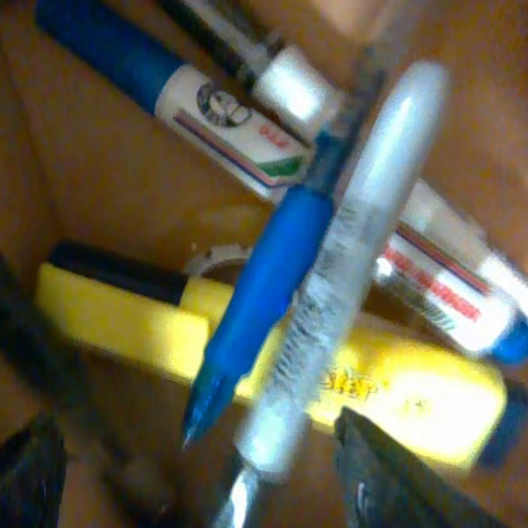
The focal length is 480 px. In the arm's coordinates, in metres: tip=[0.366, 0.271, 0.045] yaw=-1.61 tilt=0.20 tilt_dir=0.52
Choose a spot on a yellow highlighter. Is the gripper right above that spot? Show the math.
Yellow highlighter: pixel (138, 310)
Going straight down, the gripper lands at: (208, 409)
Offset right in the image ≈ -0.017 m
Offset up in the image ≈ 0.019 m
Image right, in the arm's axes = (cos(yaw), sin(yaw)) = (cos(-1.61), sin(-1.61)) = (-0.039, -0.999)
Image up, in the arm's axes = (-sin(yaw), cos(yaw)) = (0.999, -0.039)
Move = offset right * image right + offset up * image up = -0.017 * (-0.039, -0.999) + 0.019 * (0.999, -0.039) = (0.020, 0.016) m
New position = tip + move = (0.366, 0.271) + (0.020, 0.016) = (0.386, 0.287) m
Length of the move = sqrt(0.020^2 + 0.016^2) = 0.026 m
Lined up (within 0.02 m)? 0.026 >= 0.02, so no
